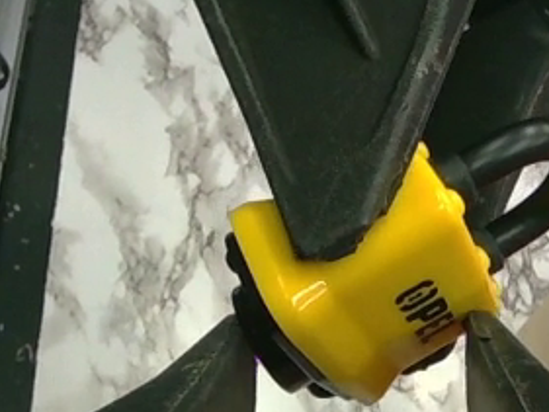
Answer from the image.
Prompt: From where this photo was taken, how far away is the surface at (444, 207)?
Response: 11.7 centimetres

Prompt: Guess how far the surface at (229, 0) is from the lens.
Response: 14.7 centimetres

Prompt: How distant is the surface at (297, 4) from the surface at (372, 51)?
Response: 2.0 centimetres

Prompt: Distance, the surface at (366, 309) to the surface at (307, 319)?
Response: 1.0 centimetres

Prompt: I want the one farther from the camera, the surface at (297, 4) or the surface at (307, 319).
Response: the surface at (297, 4)

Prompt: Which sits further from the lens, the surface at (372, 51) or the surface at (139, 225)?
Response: the surface at (139, 225)

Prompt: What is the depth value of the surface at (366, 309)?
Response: 12.3 centimetres

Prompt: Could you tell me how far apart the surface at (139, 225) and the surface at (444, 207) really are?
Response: 43.7 centimetres

